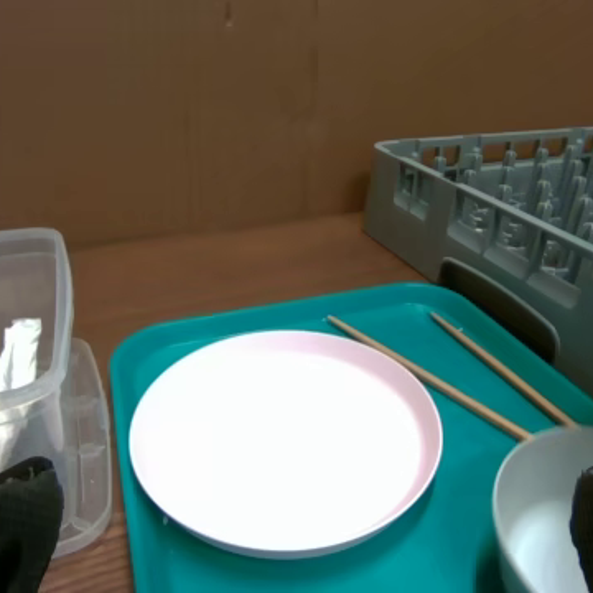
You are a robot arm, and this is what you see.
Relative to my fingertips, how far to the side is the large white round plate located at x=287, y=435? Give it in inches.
0.8 left
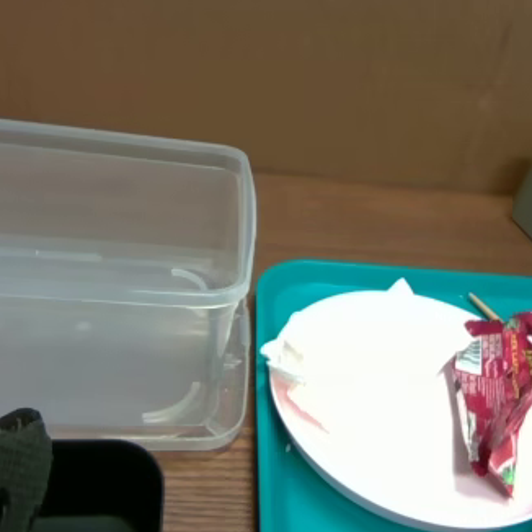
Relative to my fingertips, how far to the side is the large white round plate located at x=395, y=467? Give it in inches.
1.9 right
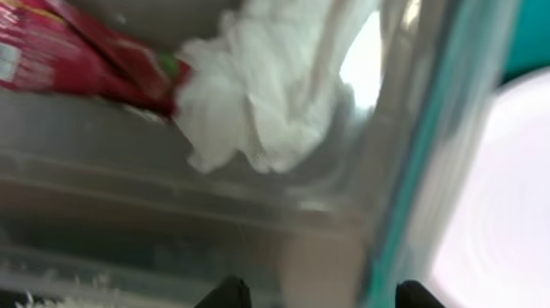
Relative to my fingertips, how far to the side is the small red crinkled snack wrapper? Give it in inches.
5.2 left
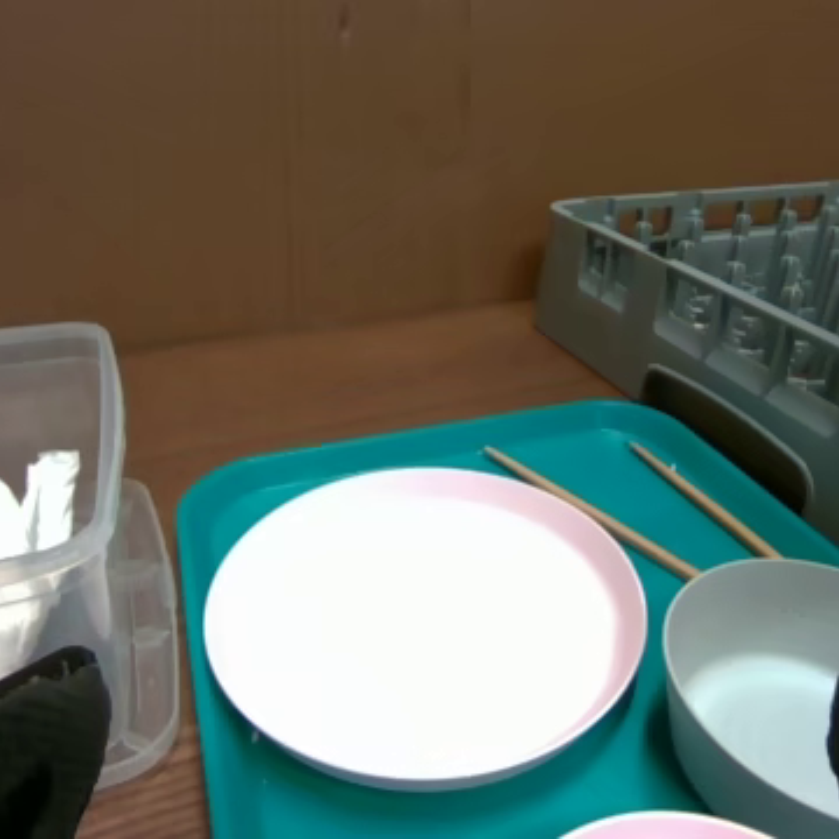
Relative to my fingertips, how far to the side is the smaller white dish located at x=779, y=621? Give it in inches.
5.1 right
